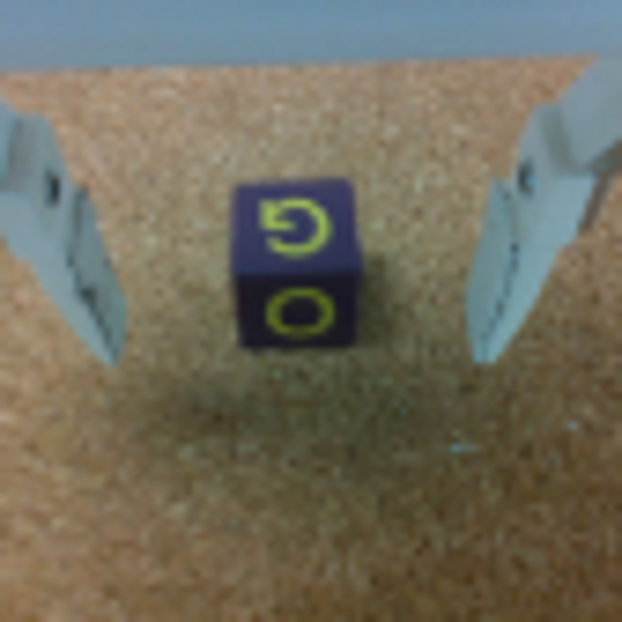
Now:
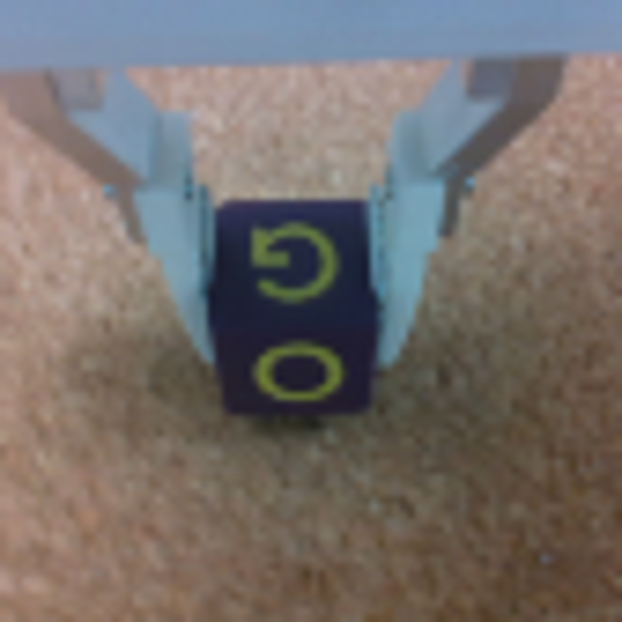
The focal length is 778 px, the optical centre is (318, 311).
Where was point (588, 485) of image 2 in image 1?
[446, 367]
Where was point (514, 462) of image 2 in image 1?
[392, 349]
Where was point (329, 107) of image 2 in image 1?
[275, 67]
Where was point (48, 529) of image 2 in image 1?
[23, 382]
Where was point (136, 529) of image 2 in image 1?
[94, 385]
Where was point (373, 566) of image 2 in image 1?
[275, 417]
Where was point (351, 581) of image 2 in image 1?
[257, 427]
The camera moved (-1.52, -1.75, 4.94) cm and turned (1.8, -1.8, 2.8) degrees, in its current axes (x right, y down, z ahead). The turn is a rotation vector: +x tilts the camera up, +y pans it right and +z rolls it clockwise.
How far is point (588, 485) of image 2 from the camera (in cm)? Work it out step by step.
Match in image 1: (446, 367)
Lens distortion: small
Without the rotation = (446, 367) rotated by (-1.8, 1.8, -2.8) degrees = (475, 385)
Parallax in x = 475 - 588 = -113 px
Pixels from centre = 475 - 318 = 157 px
Depth = (focal length · move right - pixels from centre · move ahead) / parallax = (778 · (-1.52) - 157 · 4.94) / (-113) = (-1182.56 - 775.58) / (-113) = -1958.14 / (-113) = 17.3 cm
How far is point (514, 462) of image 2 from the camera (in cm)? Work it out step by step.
Match in image 1: (392, 349)
Lens distortion: small
Without the rotation = (392, 349) rotated by (-1.8, 1.8, -2.8) degrees = (419, 369)
Parallax in x = 419 - 514 = -95 px
Pixels from centre = 419 - 318 = 101 px
Depth = (focal length · move right - pixels from centre · move ahead) / parallax = (778 · (-1.52) - 101 · 4.94) / (-95) = (-1182.56 - 498.94) / (-95) = -1681.5 / (-95) = 17.7 cm
